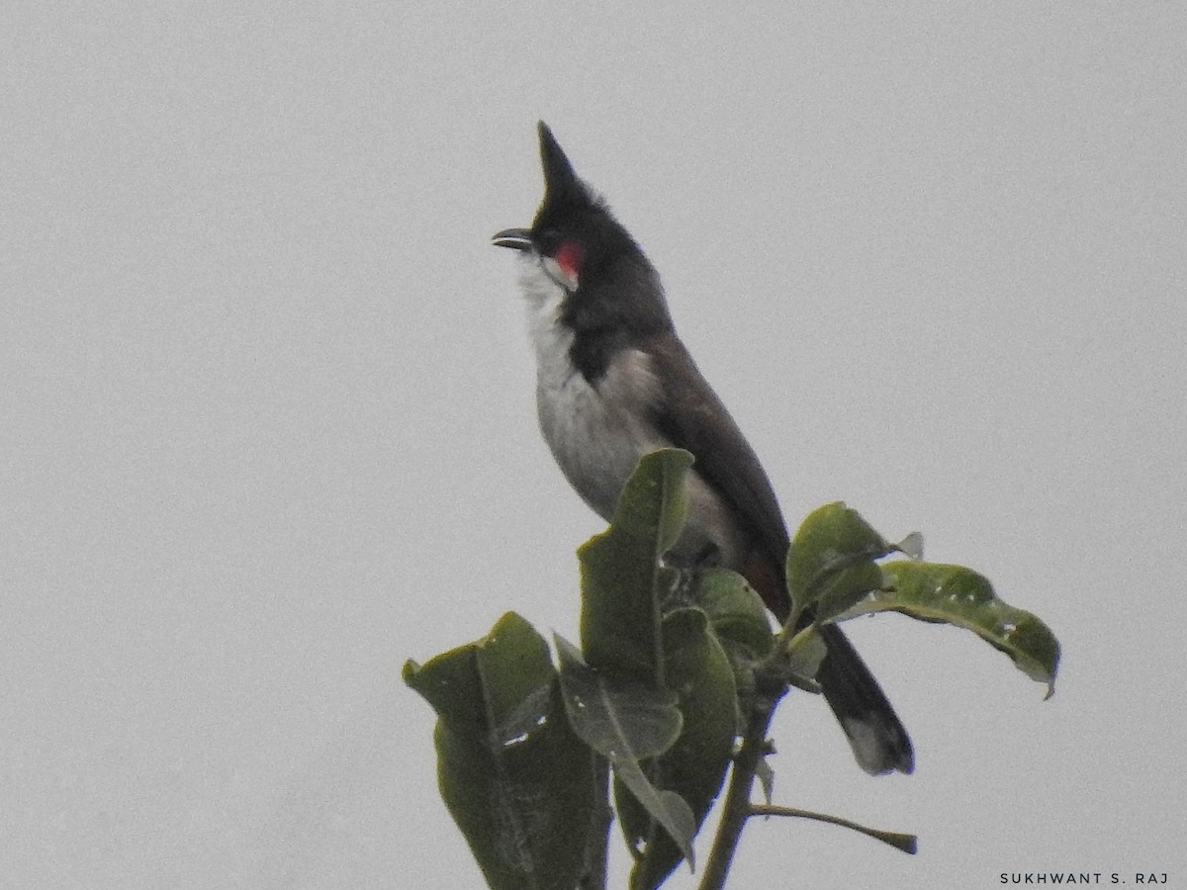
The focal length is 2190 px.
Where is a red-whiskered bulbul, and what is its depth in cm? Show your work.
Location: (659, 405)
Opposite edges: (540, 126), (886, 771)
Size in pixels = sqrt((886 - 540)^2 + (771 - 126)^2) = 732 px
Actual size ≈ 19.7 cm
Distance from the camera = focal length * actual size / size in pixels = 2190 * 19.7 / 732 = 58.9 cm
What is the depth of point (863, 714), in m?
0.511
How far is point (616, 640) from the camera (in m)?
0.352
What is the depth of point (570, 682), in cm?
34.9
